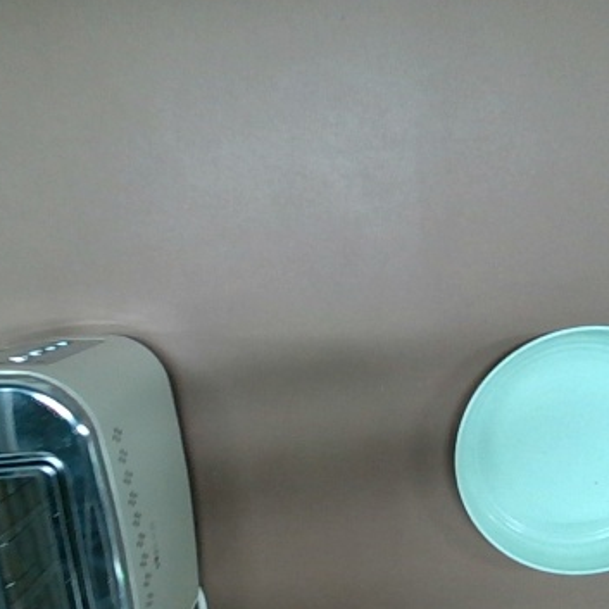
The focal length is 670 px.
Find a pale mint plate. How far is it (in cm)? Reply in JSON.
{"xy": [587, 439], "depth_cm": 52.3}
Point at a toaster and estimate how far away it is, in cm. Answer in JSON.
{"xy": [16, 482], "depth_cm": 36.8}
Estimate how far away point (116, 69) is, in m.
0.479
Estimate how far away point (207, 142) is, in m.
0.488
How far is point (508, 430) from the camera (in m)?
0.523
